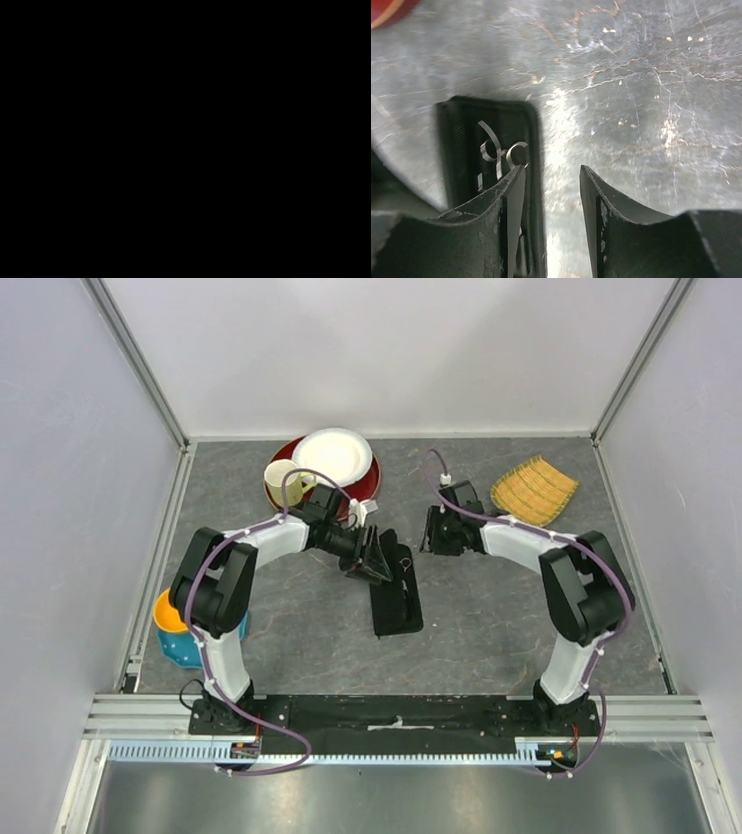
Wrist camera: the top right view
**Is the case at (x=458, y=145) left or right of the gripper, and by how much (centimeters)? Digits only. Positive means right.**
-9.8

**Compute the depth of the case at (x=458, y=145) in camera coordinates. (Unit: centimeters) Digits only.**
23.4

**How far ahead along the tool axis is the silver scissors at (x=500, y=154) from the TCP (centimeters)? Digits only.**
5.8

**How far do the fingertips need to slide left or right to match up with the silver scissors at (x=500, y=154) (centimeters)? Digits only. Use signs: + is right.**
-5.4

